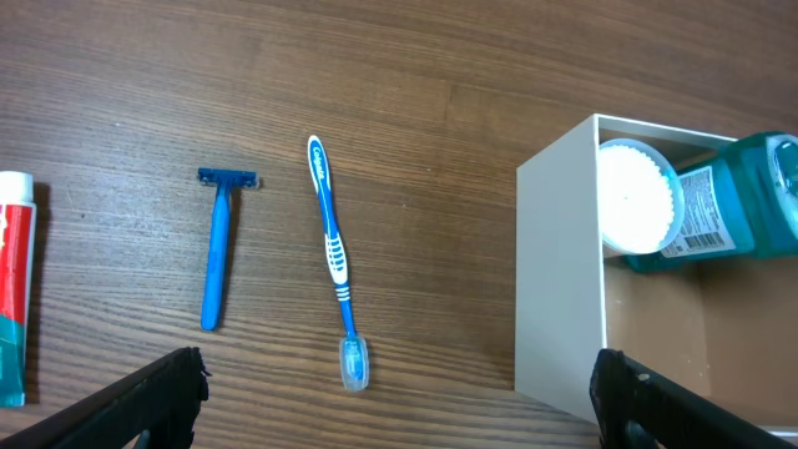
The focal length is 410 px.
### Which way, left or right, would I slide the gripper in a photo edit to move it away from the red-and-white toothpaste tube?
right

### Is less or more of the bottle seen at x=738, y=186 found on the photo's left half than on its right half?
less

### For someone facing the lens head-on, which arm, left or right, would have to reach across their body to touch the red-and-white toothpaste tube?
left

### Suppose another picture is butted against this photo's right edge. Is the bottle seen at x=738, y=186 nearer that shared border than the opposite edge?
yes

